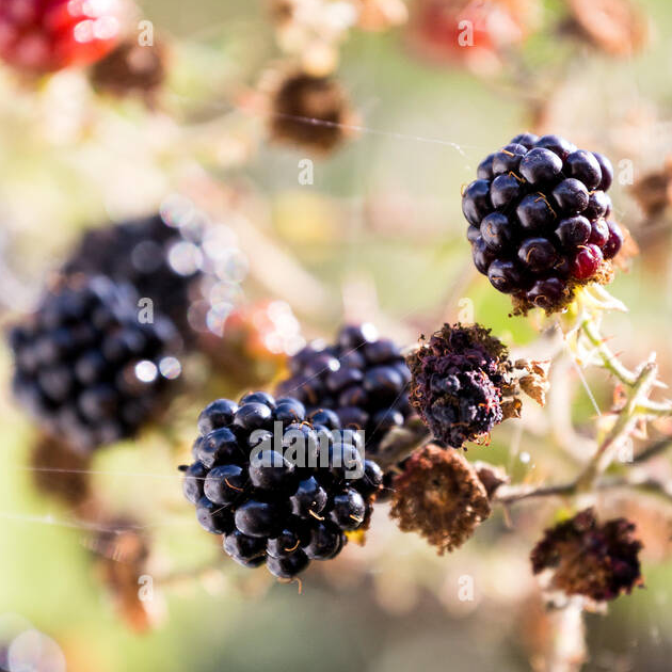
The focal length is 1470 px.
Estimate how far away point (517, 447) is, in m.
0.15
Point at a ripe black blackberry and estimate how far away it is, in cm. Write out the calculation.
Position in the image: (278, 481)
Endpoints: (198, 436), (363, 529)
Size in pixels = sqrt((363 - 198)**2 + (529 - 436)**2) = 189 px
Physical size ~ 1.7 cm
Distance = focal length * physical size / size in pixels = 1470 * 1.7 / 189 = 13.2 cm
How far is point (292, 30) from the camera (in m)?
0.20
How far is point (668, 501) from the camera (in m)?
0.16
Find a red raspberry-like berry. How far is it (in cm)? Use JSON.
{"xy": [50, 10], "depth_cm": 19.3}
